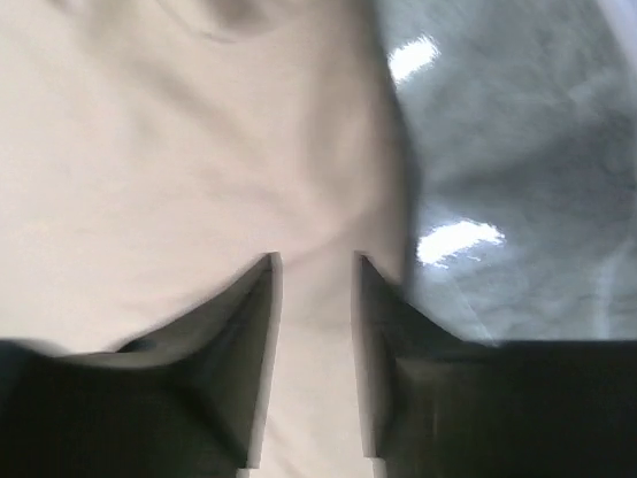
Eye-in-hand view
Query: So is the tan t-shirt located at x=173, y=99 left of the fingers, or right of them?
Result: Left.
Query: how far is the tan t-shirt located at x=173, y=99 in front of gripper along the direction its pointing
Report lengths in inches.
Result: 4.0 in.
